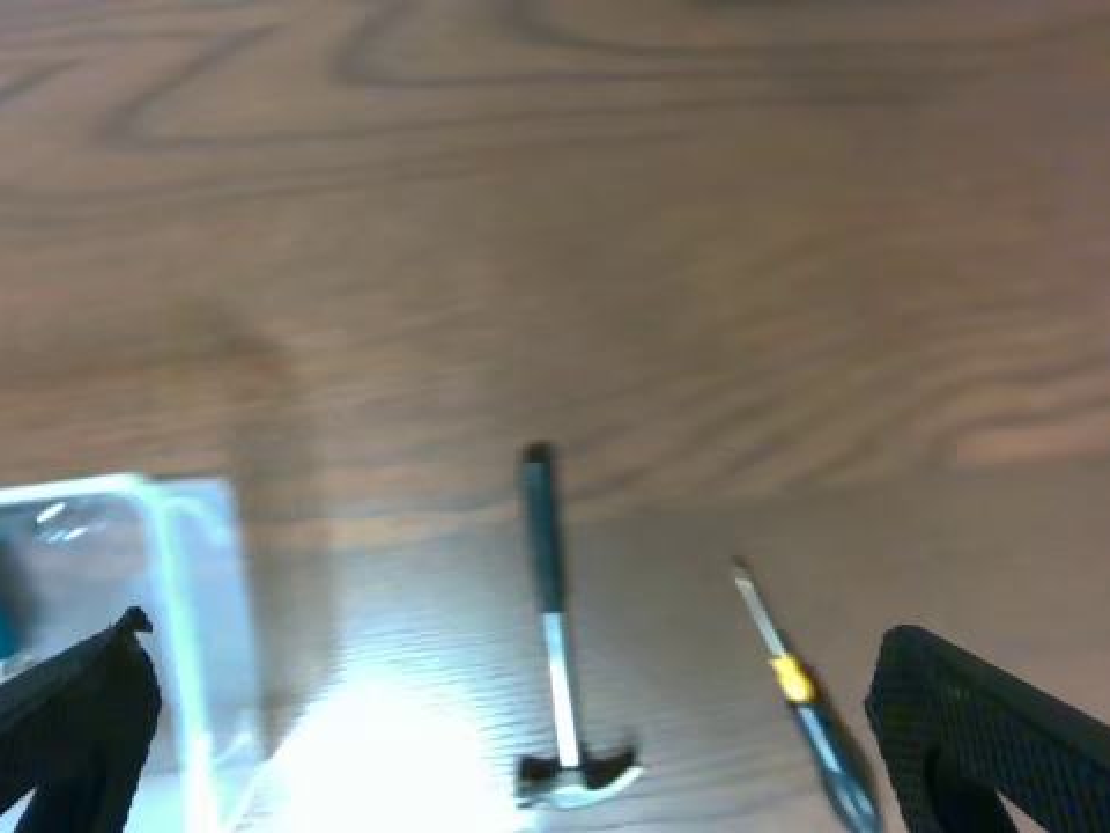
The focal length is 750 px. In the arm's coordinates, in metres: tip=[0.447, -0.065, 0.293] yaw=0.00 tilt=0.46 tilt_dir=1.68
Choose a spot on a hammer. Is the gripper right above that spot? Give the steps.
Hammer: pixel (567, 783)
Spot straight below the gripper: (537, 498)
Offset right in the image ≈ 0.017 m
Offset up in the image ≈ -0.148 m
Image right, in the arm's axes = (cos(yaw), sin(yaw)) = (cos(0.00), sin(0.00)) = (1.000, 0.000)
Image up, in the arm's axes = (-sin(yaw), cos(yaw)) = (0.000, 1.000)
Move = offset right × image right + offset up × image up = 0.017 × (1.000, 0.000) + (-0.148) × (0.000, 1.000) = (0.017, -0.148) m
Target = tip + move = (0.447, -0.065) + (0.017, -0.148) = (0.464, -0.213) m
Length of the move = √(0.017² + (-0.148)²) = 0.149 m
Lined up (within 0.02 m)? 0.149 ≥ 0.02, so no
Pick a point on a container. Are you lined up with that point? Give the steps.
Container: pixel (93, 544)
Spot straight below the gripper: (537, 498)
Offset right in the image ≈ -0.246 m
Offset up in the image ≈ -0.030 m
Image right, in the arm's axes = (cos(yaw), sin(yaw)) = (cos(0.00), sin(0.00)) = (1.000, 0.000)
Image up, in the arm's axes = (-sin(yaw), cos(yaw)) = (0.000, 1.000)
Move = offset right × image right + offset up × image up = -0.246 × (1.000, 0.000) + (-0.030) × (0.000, 1.000) = (-0.246, -0.030) m
Target = tip + move = (0.447, -0.065) + (-0.246, -0.030) = (0.201, -0.095) m
Length of the move = √((-0.246)² + (-0.030)²) = 0.248 m
Lined up (within 0.02 m)? 0.248 ≥ 0.02, so no
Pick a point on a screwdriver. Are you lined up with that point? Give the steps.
Screwdriver: pixel (833, 750)
Spot straight below the gripper: (537, 498)
Offset right in the image ≈ 0.150 m
Offset up in the image ≈ -0.125 m
Image right, in the arm's axes = (cos(yaw), sin(yaw)) = (cos(0.00), sin(0.00)) = (1.000, 0.000)
Image up, in the arm's axes = (-sin(yaw), cos(yaw)) = (0.000, 1.000)
Move = offset right × image right + offset up × image up = 0.150 × (1.000, 0.000) + (-0.125) × (0.000, 1.000) = (0.150, -0.125) m
Target = tip + move = (0.447, -0.065) + (0.150, -0.125) = (0.597, -0.190) m
Length of the move = √(0.150² + (-0.125)²) = 0.195 m
Lined up (within 0.02 m)? 0.195 ≥ 0.02, so no
